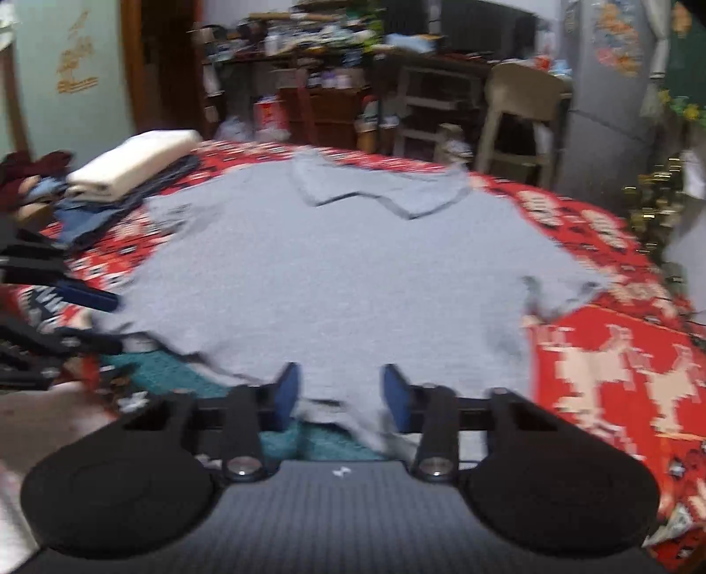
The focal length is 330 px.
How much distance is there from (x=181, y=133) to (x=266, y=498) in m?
0.60

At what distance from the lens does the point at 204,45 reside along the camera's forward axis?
1.53 m

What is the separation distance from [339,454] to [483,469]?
13.8 cm

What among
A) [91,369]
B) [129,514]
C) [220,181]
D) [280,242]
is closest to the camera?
[129,514]

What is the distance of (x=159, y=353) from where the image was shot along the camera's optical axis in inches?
8.75

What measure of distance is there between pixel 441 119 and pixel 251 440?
2.01 meters

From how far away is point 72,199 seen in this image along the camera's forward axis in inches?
15.72

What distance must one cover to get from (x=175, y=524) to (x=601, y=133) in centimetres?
179.0

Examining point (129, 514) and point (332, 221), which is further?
point (332, 221)

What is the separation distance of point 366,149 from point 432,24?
0.92 m

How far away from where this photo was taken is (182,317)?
0.25 metres

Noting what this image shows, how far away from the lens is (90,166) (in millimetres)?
396

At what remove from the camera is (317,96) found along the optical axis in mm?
1650

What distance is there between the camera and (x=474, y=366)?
0.701 feet

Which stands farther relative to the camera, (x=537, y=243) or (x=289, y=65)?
(x=289, y=65)

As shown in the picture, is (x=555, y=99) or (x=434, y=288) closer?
(x=434, y=288)

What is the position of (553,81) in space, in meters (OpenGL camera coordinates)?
(0.706, 0.692, -0.749)

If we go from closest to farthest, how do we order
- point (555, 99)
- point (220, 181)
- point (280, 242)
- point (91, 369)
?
point (91, 369) < point (280, 242) < point (220, 181) < point (555, 99)

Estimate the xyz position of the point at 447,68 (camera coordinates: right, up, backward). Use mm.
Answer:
(601, 1245, -1459)

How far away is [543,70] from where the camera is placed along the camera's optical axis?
2.350 feet

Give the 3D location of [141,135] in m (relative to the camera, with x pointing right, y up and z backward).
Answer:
(-0.378, 0.294, -0.487)

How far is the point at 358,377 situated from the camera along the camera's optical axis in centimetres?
21.0

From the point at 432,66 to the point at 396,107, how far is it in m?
0.34
